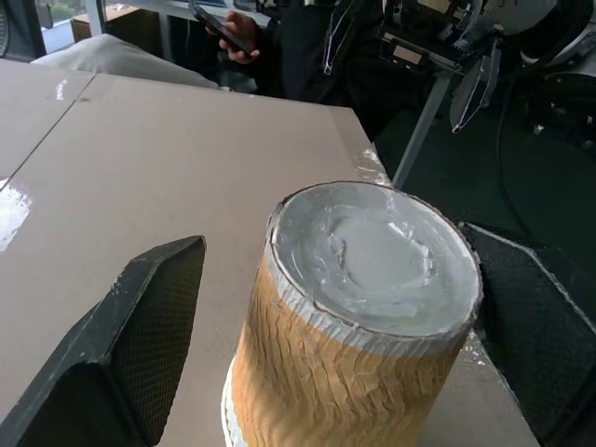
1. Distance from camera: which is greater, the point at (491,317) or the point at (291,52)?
The point at (291,52)
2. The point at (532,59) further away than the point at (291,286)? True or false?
True
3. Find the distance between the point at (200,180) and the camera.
371 millimeters
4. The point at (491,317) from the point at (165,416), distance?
73 millimeters
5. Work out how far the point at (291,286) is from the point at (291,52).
871 millimeters
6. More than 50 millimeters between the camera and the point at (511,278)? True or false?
True
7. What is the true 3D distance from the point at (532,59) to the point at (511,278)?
275 millimeters
